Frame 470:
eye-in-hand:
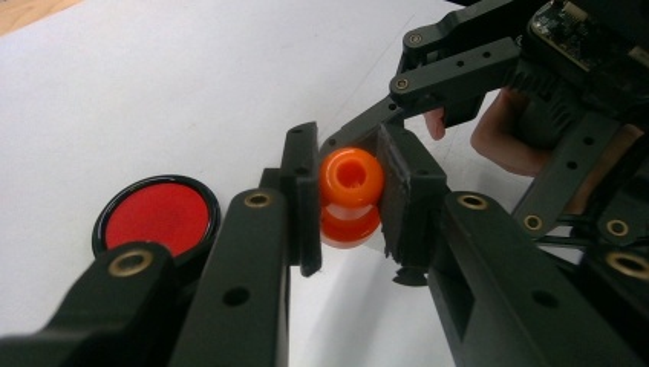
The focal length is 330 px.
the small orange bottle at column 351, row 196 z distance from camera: 4.0 inches
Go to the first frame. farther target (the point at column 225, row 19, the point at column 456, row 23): The point at column 225, row 19
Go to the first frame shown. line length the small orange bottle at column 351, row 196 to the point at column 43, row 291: 7.0 inches
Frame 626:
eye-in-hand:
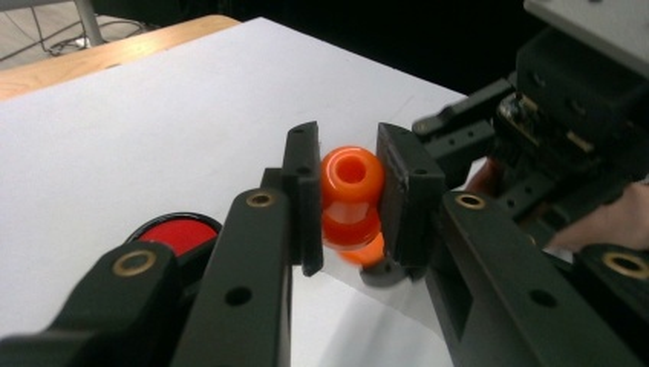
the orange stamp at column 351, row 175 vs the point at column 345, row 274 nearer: The orange stamp at column 351, row 175
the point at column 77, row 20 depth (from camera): 70.1 inches
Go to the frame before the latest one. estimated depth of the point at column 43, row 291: 6.8 inches
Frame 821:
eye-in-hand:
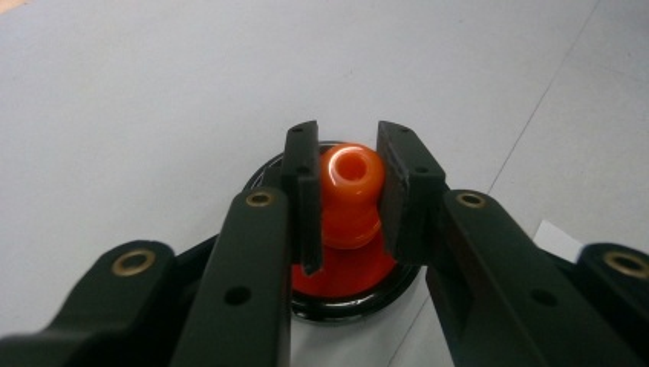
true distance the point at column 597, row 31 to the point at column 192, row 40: 9.2 inches
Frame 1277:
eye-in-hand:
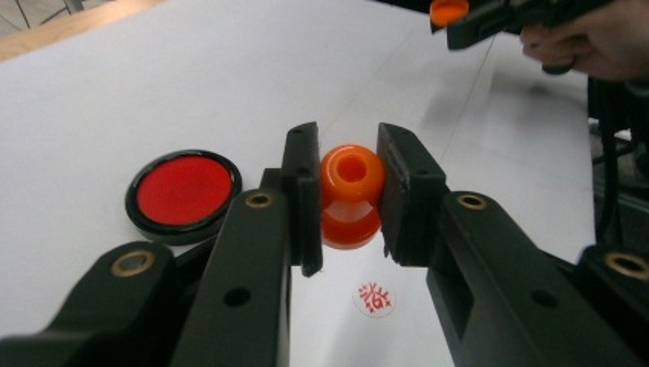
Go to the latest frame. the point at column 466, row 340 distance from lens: 2.5 inches
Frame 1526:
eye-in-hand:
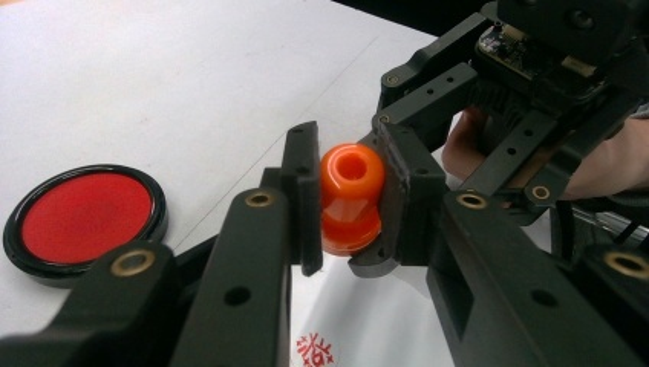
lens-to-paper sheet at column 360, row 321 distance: 6.5 inches
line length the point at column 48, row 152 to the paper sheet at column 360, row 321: 8.2 inches
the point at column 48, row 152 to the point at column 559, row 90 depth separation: 3.3 inches
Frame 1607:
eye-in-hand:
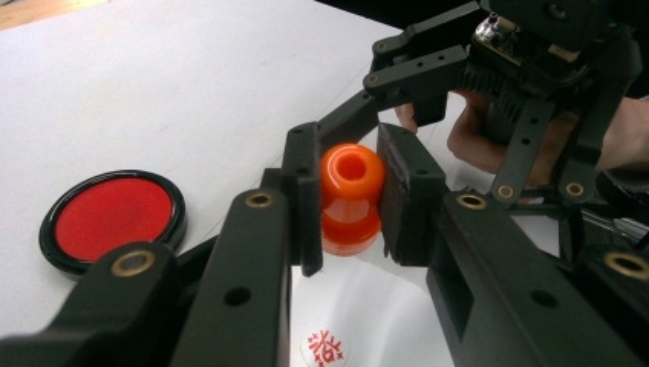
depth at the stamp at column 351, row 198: 3.7 inches
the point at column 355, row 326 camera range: 6.6 inches
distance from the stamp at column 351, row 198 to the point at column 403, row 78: 3.4 inches
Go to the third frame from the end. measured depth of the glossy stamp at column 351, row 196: 3.8 inches
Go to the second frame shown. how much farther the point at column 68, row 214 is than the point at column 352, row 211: 5.0 inches
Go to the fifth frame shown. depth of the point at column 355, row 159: 3.9 inches
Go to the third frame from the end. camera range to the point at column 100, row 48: 13.0 inches
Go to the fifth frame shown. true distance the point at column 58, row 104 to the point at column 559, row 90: 11.5 inches
